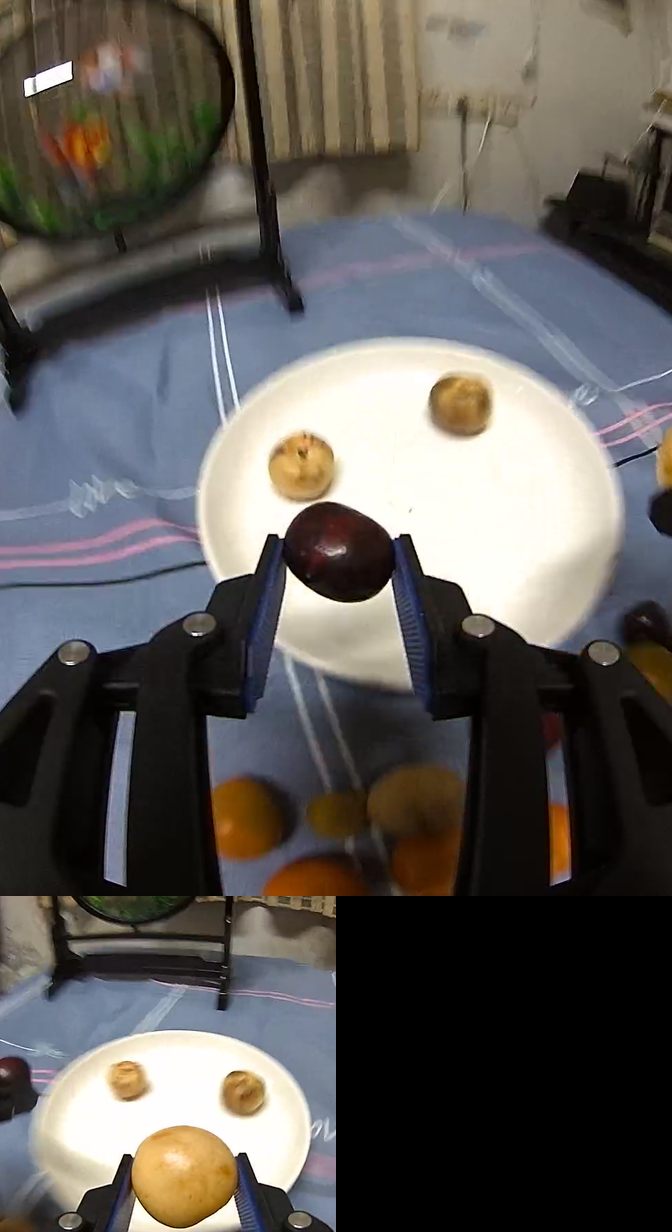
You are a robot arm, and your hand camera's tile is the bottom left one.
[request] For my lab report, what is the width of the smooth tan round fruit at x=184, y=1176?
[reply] 3.6 cm
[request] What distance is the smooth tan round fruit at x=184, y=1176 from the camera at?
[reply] 9.5 cm
